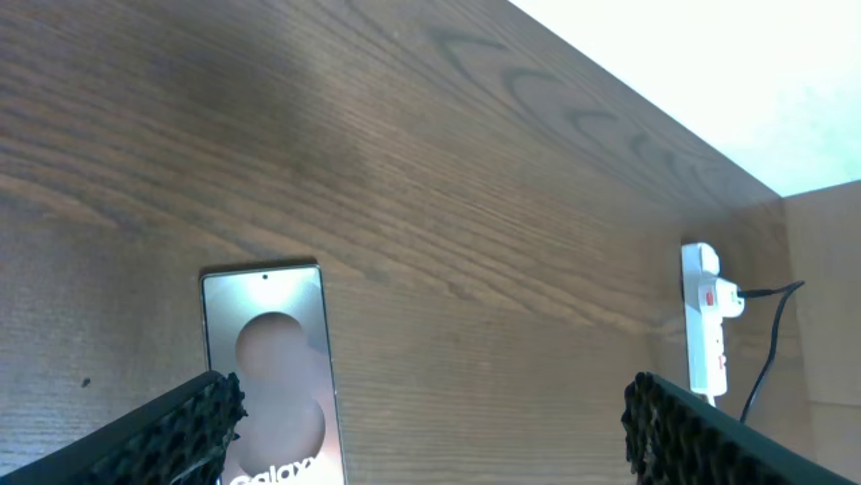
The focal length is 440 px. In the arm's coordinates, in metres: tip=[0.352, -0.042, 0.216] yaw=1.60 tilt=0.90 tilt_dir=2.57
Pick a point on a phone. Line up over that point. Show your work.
Phone: at (264, 303)
Where the gripper would land: (225, 368)
Offset right in the image ≈ 0.019 m
Offset up in the image ≈ 0.040 m
Image right, in the arm's axes = (cos(yaw), sin(yaw)) = (cos(1.60), sin(1.60)) = (-0.029, 1.000)
Image up, in the arm's axes = (-sin(yaw), cos(yaw)) = (-1.000, -0.029)
Move = offset right × image right + offset up × image up = 0.019 × (-0.029, 1.000) + 0.040 × (-1.000, -0.029) = (-0.041, 0.018) m
Goal = tip + move = (0.352, -0.042) + (-0.041, 0.018) = (0.311, -0.024) m
Distance to move = √((-0.041)² + 0.018²) = 0.045 m
Lined up already (within 0.02 m)? 0.045 ≥ 0.02, so no
